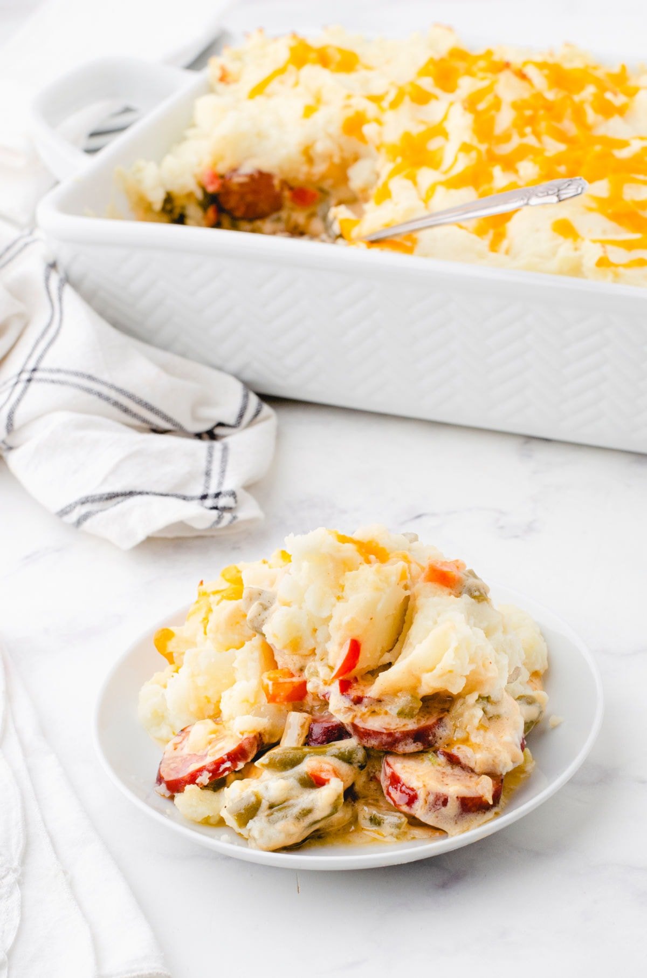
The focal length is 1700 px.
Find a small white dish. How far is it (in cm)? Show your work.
Location: (544, 747)
Edge pixels: (107, 771), (599, 728)
Size in the image = √((599 − 107)² + (771 − 728)²) = 494 px
True size ≈ 16.9 cm
Depth = focal length × true size ÷ size in the image = 1700 × 16.9 ÷ 494 = 58.2 cm
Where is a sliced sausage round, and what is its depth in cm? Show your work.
Location: (438, 789)
Edge pixels: (380, 776), (497, 803)
Size in the image = √((497 − 380)² + (803 − 776)²) = 120 px
True size ≈ 3.8 cm
Depth = focal length × true size ÷ size in the image = 1700 × 3.8 ÷ 120 = 53.8 cm
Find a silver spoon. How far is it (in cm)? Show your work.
Location: (489, 206)
Edge pixels: (359, 239), (586, 183)
Size in the image = √((586 − 359)² + (239 − 183)²) = 234 px
True size ≈ 10.3 cm
Depth = focal length × true size ÷ size in the image = 1700 × 10.3 ÷ 234 = 74.8 cm
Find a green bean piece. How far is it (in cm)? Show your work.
Location: (304, 752)
Edge pixels: (256, 762), (365, 750)
Size in the image = √((365 − 256)² + (762 − 750)²) = 110 px
True size ≈ 3.6 cm
Depth = focal length × true size ÷ size in the image = 1700 × 3.6 ÷ 110 = 55.6 cm
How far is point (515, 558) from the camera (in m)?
0.725
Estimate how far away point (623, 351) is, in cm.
73.8
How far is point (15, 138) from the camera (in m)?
0.956
